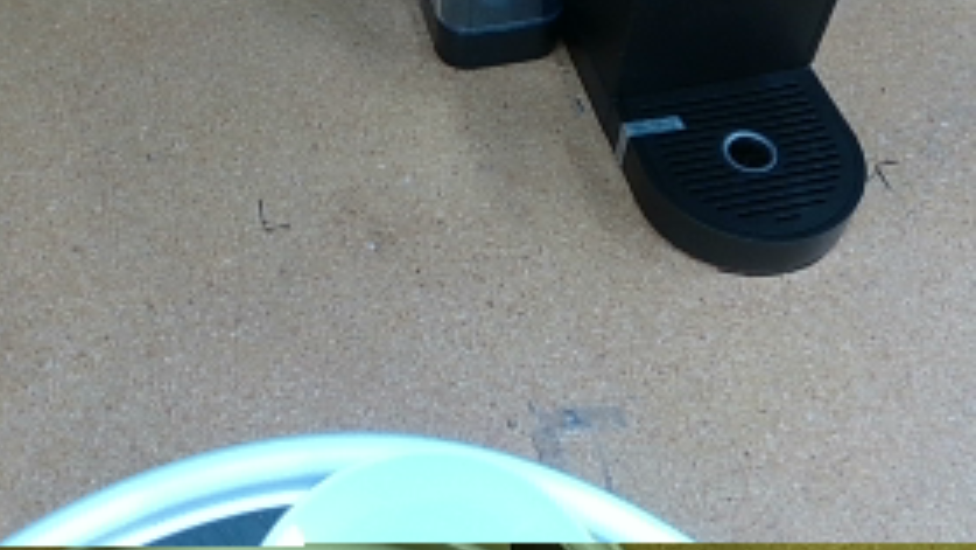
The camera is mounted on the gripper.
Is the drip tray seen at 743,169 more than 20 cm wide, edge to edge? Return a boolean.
false

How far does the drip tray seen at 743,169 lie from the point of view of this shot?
The drip tray seen at 743,169 sits about 56.1 cm away.

